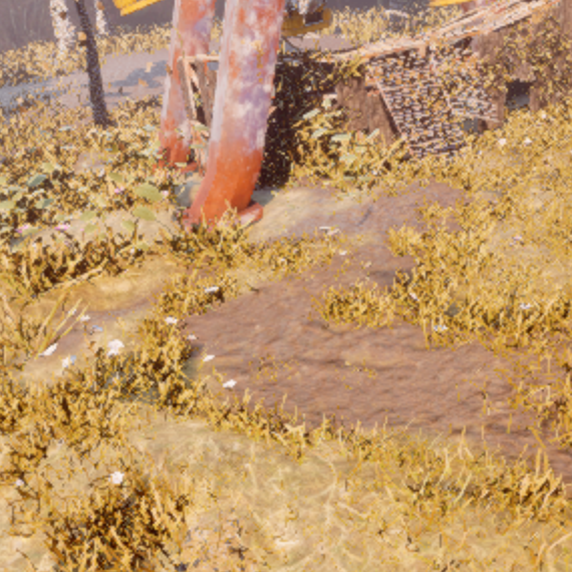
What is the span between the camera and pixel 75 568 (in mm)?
6295

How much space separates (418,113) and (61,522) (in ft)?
55.0

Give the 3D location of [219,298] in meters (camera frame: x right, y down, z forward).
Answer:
(-1.32, 0.28, 12.41)

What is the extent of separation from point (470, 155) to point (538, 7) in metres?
6.28

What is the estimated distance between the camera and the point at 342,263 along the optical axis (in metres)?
13.2

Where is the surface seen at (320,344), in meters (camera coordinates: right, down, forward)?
(0.51, 0.97, 10.27)

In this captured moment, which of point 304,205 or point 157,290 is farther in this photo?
point 304,205

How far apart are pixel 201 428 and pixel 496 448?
3.54m

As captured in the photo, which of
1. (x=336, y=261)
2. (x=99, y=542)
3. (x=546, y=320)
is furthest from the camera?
(x=336, y=261)

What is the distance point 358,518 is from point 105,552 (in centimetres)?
253

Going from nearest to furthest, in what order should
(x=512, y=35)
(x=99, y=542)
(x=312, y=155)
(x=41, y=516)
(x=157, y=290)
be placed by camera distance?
(x=99, y=542), (x=41, y=516), (x=157, y=290), (x=312, y=155), (x=512, y=35)

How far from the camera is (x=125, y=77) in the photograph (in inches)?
1794

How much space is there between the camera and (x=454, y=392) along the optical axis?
346 inches

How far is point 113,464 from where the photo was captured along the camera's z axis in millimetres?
7250

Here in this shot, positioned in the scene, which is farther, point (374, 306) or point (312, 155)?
point (312, 155)

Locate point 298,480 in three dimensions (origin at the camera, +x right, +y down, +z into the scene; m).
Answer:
(0.11, 2.09, 6.69)

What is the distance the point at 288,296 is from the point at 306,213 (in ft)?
19.2

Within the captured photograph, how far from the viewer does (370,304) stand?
10310 millimetres

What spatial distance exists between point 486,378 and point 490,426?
2.05ft

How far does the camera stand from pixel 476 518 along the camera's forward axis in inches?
224

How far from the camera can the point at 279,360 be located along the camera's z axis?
9904 millimetres

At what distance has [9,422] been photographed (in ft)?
29.1

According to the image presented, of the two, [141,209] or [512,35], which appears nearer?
[141,209]
